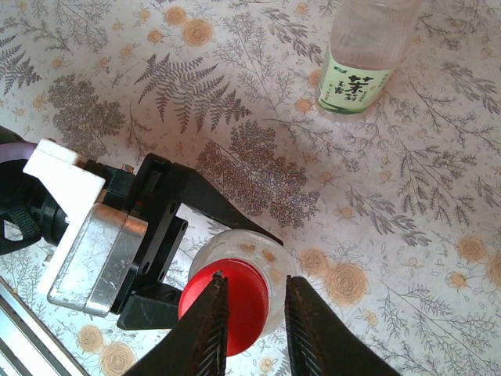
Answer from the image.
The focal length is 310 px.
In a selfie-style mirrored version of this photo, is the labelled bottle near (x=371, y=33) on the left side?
yes

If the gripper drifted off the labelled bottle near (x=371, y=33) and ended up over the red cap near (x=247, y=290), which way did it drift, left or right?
left

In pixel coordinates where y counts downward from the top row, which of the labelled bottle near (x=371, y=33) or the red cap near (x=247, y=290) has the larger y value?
the red cap

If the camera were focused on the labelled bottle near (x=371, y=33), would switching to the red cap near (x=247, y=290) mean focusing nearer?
yes

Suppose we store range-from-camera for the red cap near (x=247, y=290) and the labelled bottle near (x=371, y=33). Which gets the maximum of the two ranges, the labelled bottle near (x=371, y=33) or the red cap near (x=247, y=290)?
the labelled bottle

